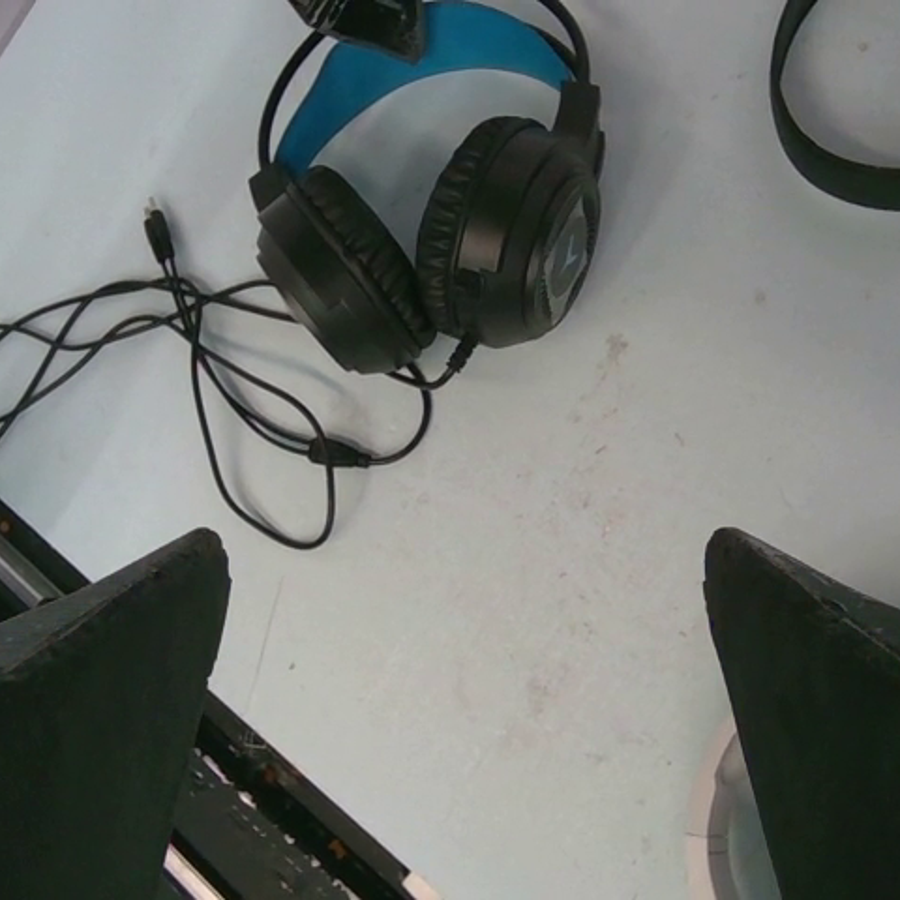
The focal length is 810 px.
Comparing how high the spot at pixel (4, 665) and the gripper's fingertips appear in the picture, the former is lower.
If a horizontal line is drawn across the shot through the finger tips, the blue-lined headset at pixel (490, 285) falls above it.
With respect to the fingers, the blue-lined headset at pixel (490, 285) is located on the right.
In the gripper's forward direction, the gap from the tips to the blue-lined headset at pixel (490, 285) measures 184 mm.
